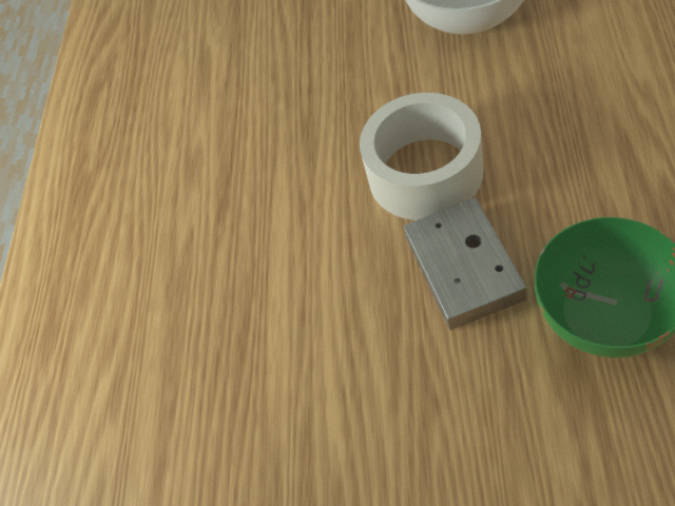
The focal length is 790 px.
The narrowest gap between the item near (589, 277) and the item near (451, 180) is 96 mm.
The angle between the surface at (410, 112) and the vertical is 0 degrees.
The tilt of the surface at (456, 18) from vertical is 6 degrees.
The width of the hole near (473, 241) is 13 mm.
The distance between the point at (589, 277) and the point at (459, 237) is 103 mm.
